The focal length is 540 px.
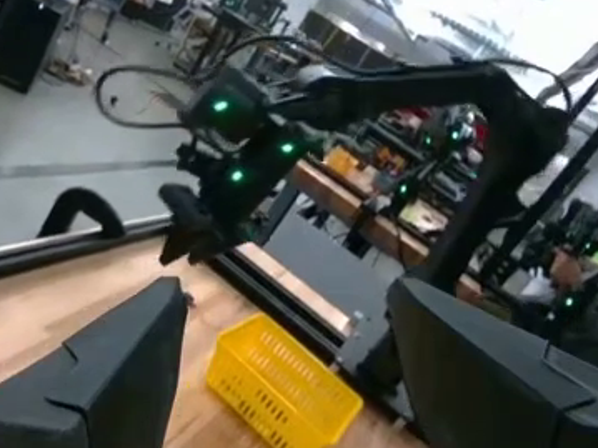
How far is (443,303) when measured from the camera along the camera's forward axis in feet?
0.306

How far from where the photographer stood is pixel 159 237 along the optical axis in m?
0.777

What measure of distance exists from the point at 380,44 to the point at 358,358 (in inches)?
183.37

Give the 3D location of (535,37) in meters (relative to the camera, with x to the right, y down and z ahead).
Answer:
(1.920, -1.526, 4.556)

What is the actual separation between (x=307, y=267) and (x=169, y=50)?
4.054 m

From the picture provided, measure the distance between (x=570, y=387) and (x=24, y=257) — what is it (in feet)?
1.860

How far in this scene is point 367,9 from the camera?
194.59 inches

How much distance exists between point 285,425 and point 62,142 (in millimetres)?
2917

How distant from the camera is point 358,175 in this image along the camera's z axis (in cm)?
211.7

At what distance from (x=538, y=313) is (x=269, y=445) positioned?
152.4 centimetres

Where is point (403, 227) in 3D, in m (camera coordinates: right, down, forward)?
(0.347, 0.010, 1.859)

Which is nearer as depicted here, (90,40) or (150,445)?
(150,445)

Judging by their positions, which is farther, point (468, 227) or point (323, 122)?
point (468, 227)

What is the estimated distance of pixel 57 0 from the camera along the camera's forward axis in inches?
130.62

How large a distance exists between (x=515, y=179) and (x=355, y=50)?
469.7 cm

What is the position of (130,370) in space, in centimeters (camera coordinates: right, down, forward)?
(-2.2, 1.9, 6.8)

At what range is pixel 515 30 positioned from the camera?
463.0 centimetres

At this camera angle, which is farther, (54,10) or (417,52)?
(417,52)

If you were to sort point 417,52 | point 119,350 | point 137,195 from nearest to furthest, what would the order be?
point 119,350
point 137,195
point 417,52

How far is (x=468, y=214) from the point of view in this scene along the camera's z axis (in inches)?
26.22

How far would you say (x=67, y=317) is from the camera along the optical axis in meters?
0.519

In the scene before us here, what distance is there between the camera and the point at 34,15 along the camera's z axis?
124.23 inches

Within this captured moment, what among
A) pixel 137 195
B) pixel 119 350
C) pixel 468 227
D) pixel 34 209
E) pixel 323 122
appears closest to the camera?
pixel 119 350
